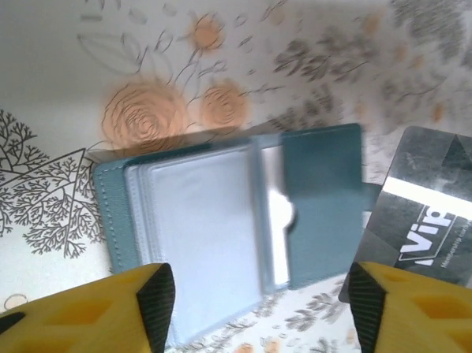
In the gripper's forward direction, the gap from the tips to the dark grey glossy plastic card at (434, 211) measures 0.032 meters.
Horizontally, the dark grey glossy plastic card at (434, 211) is offset from the gripper to the right.
The gripper's vertical error to the dark grey glossy plastic card at (434, 211), expressed in its own frame, is 0.002 meters up.
